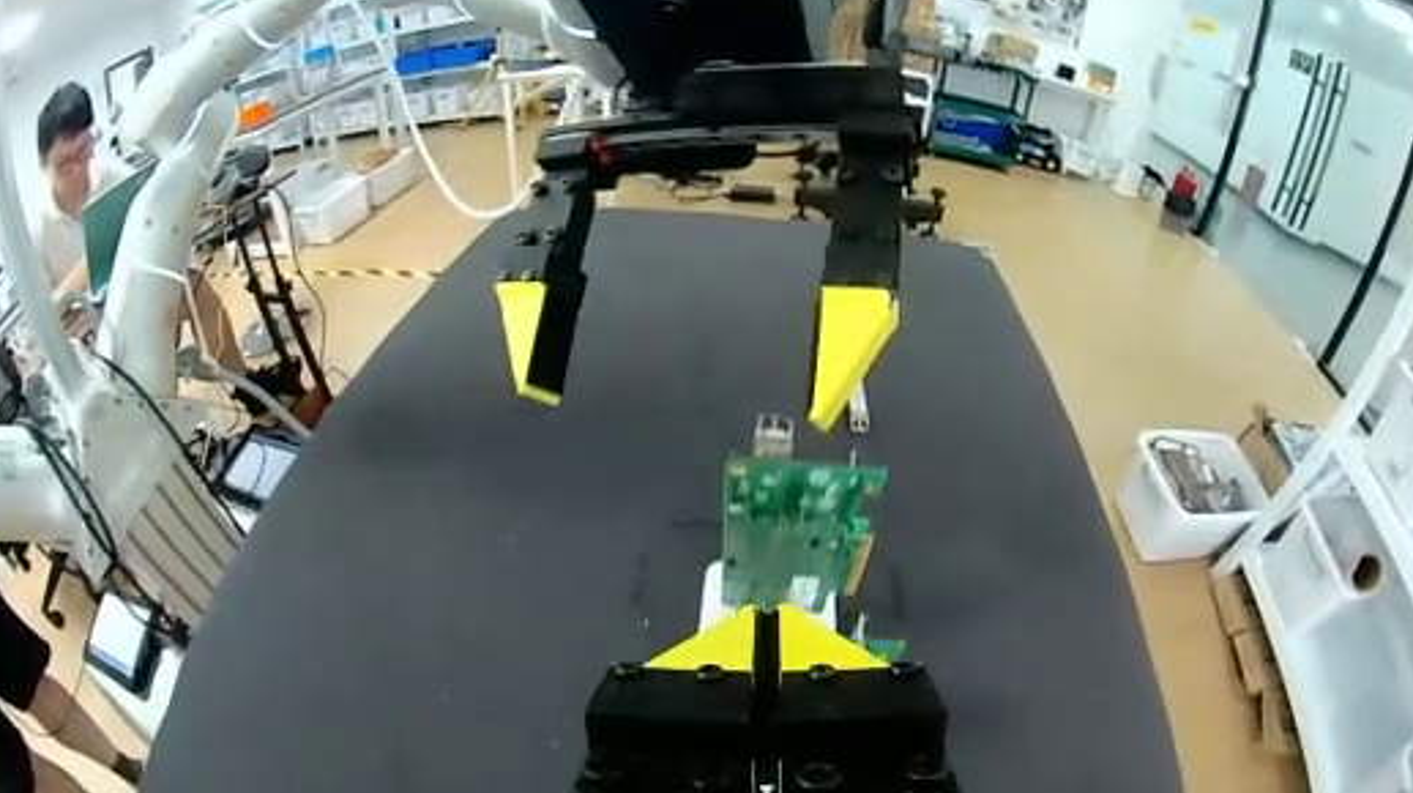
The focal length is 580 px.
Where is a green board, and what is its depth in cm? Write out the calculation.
Position in the image: (799, 518)
Edges: (726, 530), (873, 536)
Apparent span = sqrt((873 - 726)^2 + (536 - 530)^2) = 147 px
Real span ≈ 6.6 cm
Distance from the camera = focal length * real span / apparent span = 580 * 6.6 / 147 = 26.0 cm
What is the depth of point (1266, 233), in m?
2.74
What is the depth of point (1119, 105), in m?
3.48
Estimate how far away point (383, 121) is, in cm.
288.9
